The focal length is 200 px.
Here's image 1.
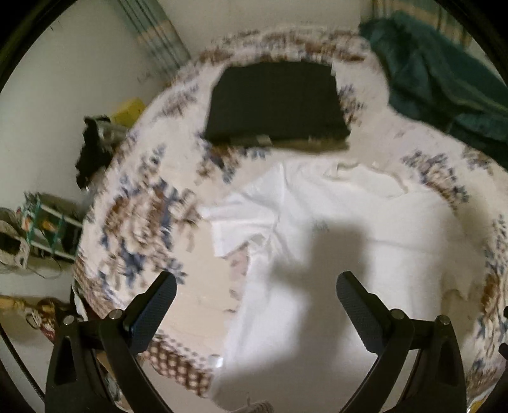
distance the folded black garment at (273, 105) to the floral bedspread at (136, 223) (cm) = 45
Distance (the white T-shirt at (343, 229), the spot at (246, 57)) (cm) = 83
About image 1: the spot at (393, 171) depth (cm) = 35
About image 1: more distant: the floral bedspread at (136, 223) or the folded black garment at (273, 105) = floral bedspread
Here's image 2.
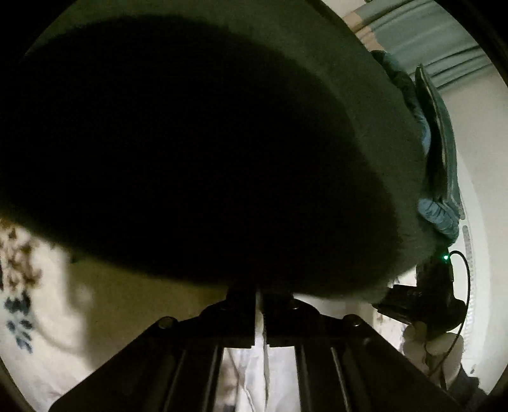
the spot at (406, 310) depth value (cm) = 14
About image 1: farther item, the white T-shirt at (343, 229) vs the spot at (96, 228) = spot at (96, 228)
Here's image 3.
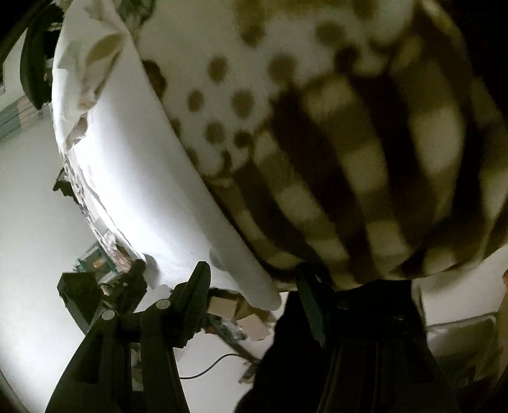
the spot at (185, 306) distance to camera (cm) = 8
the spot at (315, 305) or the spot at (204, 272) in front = spot at (315, 305)
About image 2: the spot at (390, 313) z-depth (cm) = 16
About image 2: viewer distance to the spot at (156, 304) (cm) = 10
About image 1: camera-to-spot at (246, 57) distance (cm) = 67
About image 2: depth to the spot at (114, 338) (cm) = 8
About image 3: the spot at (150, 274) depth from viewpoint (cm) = 23
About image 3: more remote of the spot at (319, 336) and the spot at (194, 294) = spot at (194, 294)
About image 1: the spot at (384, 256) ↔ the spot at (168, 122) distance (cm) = 75
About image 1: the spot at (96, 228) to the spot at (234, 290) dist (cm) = 57
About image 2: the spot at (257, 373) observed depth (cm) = 12
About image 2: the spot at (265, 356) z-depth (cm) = 13
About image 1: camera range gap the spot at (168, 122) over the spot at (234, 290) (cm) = 25
